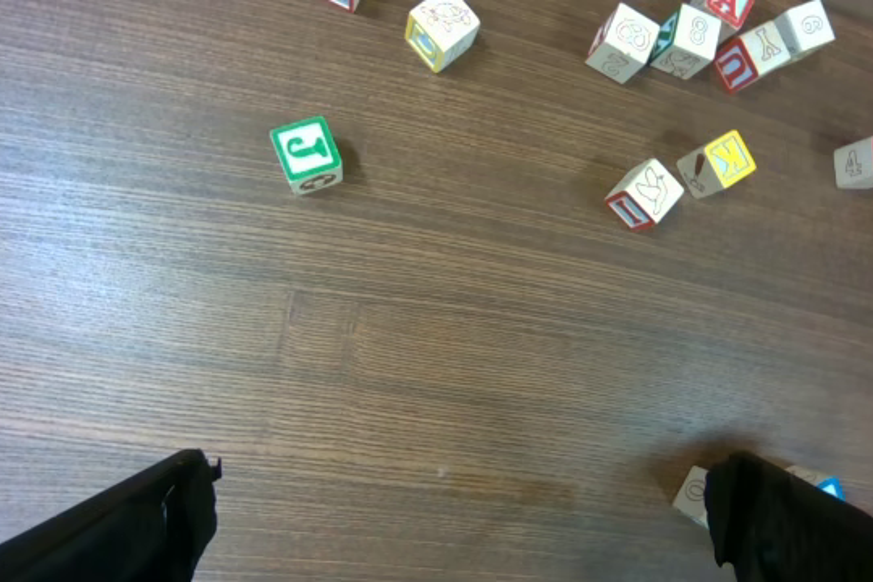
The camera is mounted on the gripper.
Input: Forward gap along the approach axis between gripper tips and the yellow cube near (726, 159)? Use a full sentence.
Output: To be level with the yellow cube near (726, 159), the gripper must still advance 26.6 cm.
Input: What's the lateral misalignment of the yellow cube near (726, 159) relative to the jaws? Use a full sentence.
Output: Lining my fingers up with the yellow cube near (726, 159) takes a sideways move of 16.3 cm to the right.
